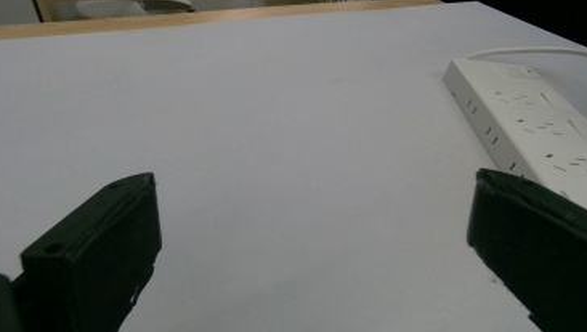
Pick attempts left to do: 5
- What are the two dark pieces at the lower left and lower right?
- The gripper's fingers
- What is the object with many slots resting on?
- It is resting on a pale, flat tabletop.
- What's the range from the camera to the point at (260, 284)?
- The camera is 18.0 cm from the point at (260, 284).
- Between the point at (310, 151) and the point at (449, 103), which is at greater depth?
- The point at (449, 103) is further away.
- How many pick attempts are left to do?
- 5 pick attempts
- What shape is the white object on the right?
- It is a long rectangular box shape.
